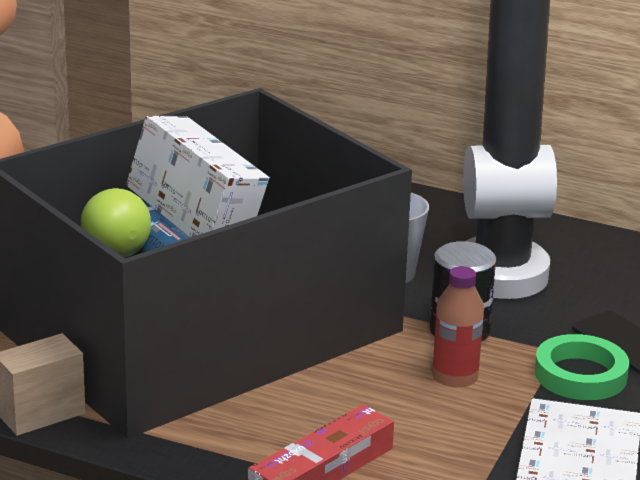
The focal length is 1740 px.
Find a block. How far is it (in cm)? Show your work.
Location: (41, 384)
Opposite edges: (28, 343), (52, 423)
Apparent size = √((52 − 28)² + (423 − 343)²) = 84 px
Real size ≈ 9.4 cm
Distance = focal length × real size ÷ apparent size = 1740 × 9.4 ÷ 84 = 194.7 cm
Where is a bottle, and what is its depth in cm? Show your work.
Location: (458, 331)
Opposite edges: (454, 386), (463, 266)
Apparent size = √((463 − 454)² + (386 − 266)²) = 120 px
Real size ≈ 14.4 cm
Distance = focal length × real size ÷ apparent size = 1740 × 14.4 ÷ 120 = 208.8 cm
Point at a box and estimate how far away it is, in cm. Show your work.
Location: (193, 176)
Opposite edges: (164, 215), (219, 141)
Apparent size = √((219 − 164)² + (215 − 141)²) = 92 px
Real size ≈ 10.8 cm
Distance = focal length × real size ÷ apparent size = 1740 × 10.8 ÷ 92 = 204.3 cm
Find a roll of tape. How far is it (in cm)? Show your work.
Location: (579, 382)
Opposite edges: (535, 362), (627, 372)
Apparent size = √((627 − 535)² + (372 − 362)²) = 93 px
Real size ≈ 10.7 cm
Distance = focal length × real size ÷ apparent size = 1740 × 10.7 ÷ 93 = 200.2 cm
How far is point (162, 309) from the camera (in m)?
1.88
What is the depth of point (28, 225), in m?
1.97
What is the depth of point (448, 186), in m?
2.49
